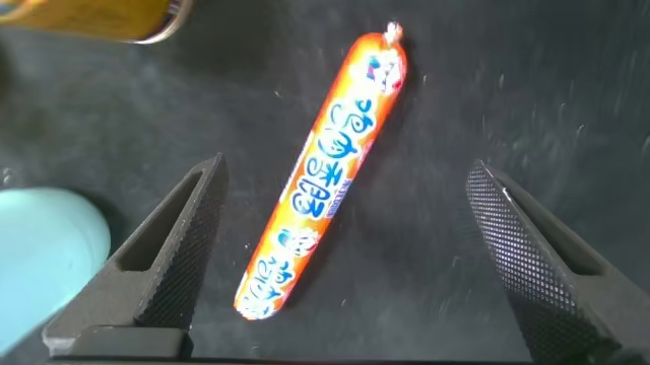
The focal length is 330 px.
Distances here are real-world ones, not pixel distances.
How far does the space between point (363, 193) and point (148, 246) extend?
0.115 metres

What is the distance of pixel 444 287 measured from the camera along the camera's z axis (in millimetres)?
185

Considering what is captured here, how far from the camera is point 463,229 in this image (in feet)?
0.567

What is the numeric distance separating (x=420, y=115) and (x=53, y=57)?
0.651ft

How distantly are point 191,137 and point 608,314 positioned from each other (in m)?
0.182

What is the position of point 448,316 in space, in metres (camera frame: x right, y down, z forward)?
(0.073, 0.076, 0.191)

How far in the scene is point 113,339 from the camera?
0.065 metres

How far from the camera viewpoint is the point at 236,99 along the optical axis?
0.172 m

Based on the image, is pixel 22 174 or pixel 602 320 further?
pixel 22 174

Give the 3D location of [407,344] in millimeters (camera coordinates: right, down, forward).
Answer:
(52, 97, 201)

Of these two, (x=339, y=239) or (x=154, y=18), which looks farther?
(x=339, y=239)

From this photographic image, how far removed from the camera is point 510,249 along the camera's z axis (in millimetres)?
97

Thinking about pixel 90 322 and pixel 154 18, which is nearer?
pixel 90 322

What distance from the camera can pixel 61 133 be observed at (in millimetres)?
191

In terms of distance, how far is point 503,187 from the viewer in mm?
105

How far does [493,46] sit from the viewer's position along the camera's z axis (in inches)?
5.75

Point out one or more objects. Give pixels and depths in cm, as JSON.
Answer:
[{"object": "sausage", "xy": [330, 173], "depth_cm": 15.3}]

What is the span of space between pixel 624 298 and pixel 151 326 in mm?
104
